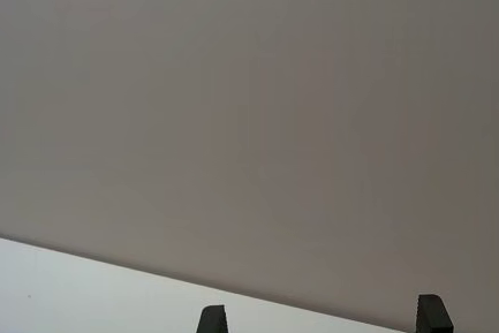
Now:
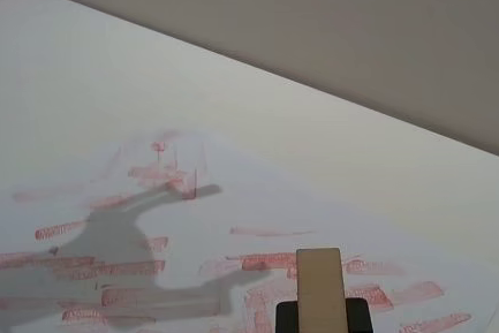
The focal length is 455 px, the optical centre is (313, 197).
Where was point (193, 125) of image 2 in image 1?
[20, 328]
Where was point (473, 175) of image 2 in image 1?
[253, 325]
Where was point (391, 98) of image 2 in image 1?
[194, 270]
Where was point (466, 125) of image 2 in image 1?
[250, 283]
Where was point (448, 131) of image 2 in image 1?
[240, 289]
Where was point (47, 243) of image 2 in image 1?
out of view
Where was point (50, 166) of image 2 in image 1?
out of view
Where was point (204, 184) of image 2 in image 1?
out of view
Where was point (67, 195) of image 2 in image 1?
out of view
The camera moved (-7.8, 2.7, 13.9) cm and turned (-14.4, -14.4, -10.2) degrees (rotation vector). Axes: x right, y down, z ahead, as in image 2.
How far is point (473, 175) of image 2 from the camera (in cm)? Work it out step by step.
Same point in image 1: (253, 325)
Lens distortion: small
Corrected for the turn = (253, 325) rotated by (14.4, 14.4, 10.2) degrees = (357, 205)
Parallax in x = 357 − 473 = -116 px
Pixels from centre = 357 − 313 = 44 px
Depth = (focal length × move right − pixels from centre × move ahead) / parallax = (455 × (-7.8) − 44 × 13.9) / (-116) = (-3549 − 611.6) / (-116) = -4160.6 / (-116) = 35.9 cm
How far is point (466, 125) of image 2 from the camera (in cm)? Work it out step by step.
Same point in image 1: (250, 283)
Lens distortion: small
Corrected for the turn = (250, 283) rotated by (14.4, 14.4, 10.2) degrees = (361, 165)
Parallax in x = 361 − 466 = -105 px
Pixels from centre = 361 − 313 = 48 px
Depth = (focal length × move right − pixels from centre × move ahead) / parallax = (455 × (-7.8) − 48 × 13.9) / (-105) = (-3549 − 667.2) / (-105) = -4216.2 / (-105) = 40.2 cm
